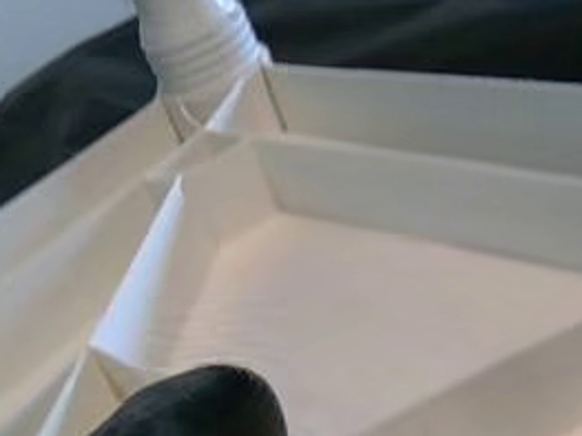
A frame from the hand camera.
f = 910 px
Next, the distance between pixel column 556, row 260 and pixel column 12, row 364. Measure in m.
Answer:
About 0.174 meters, straight-line.
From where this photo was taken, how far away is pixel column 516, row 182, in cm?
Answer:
Roughly 26.4 centimeters from the viewpoint.
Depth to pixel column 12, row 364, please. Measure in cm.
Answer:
It's 29.9 centimeters away.
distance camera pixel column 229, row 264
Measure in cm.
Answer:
32.6 centimeters, roughly.
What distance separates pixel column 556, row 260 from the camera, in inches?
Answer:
I'd say 9.9 inches.
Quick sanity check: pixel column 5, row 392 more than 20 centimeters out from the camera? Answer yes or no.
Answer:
Yes.
